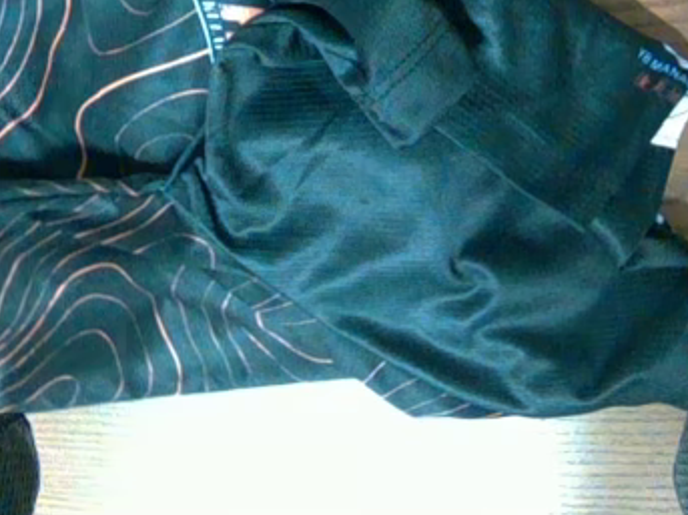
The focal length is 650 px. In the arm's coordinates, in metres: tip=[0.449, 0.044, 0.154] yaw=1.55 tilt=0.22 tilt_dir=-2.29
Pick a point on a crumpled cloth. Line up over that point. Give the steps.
Crumpled cloth: pixel (438, 209)
Spot straight below the gripper: (419, 224)
Offset right in the image ~ 0.006 m
Offset up in the image ~ 0.005 m
Image right, in the arm's axes = (cos(yaw), sin(yaw)) = (cos(1.55), sin(1.55)) = (0.021, 1.000)
Image up, in the arm's axes = (-sin(yaw), cos(yaw)) = (-1.000, 0.021)
Move = offset right * image right + offset up * image up = 0.006 * (0.021, 1.000) + 0.005 * (-1.000, 0.021) = (-0.005, 0.006) m
Target = tip + move = (0.449, 0.044) + (-0.005, 0.006) = (0.444, 0.050) m
Length of the move = sqrt((-0.005)**2 + 0.006**2) = 0.008 m
Lined up already (within 0.02 m)? 0.008 < 0.02, so yes
